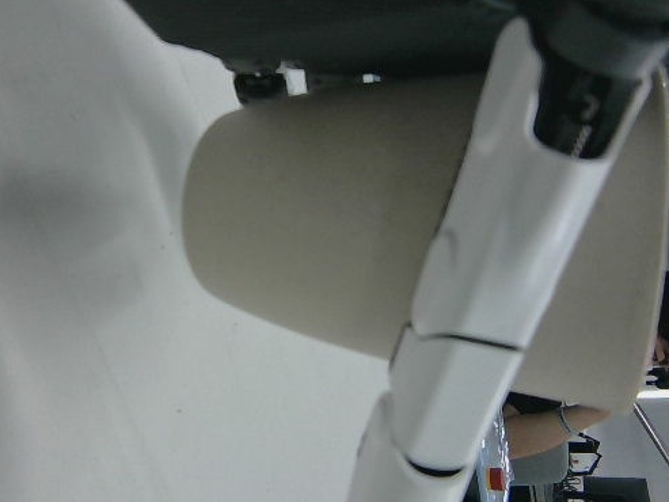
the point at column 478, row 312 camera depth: 8.2 cm
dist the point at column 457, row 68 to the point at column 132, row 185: 17.4 cm
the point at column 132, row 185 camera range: 24.7 cm
